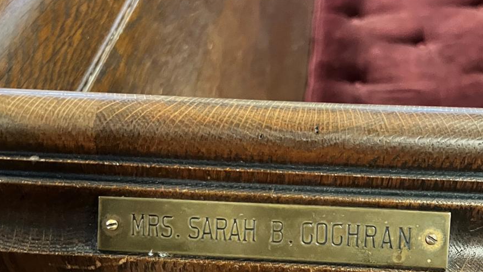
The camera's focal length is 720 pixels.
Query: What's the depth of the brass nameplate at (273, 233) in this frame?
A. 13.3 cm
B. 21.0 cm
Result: B
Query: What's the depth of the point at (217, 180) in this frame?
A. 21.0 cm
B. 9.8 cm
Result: A
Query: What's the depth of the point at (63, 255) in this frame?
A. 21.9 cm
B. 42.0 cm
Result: A
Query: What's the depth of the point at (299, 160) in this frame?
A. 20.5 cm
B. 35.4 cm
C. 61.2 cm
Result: A
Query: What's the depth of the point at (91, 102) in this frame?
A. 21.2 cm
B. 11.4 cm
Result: A
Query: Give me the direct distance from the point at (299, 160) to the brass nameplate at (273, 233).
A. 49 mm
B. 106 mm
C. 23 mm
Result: C
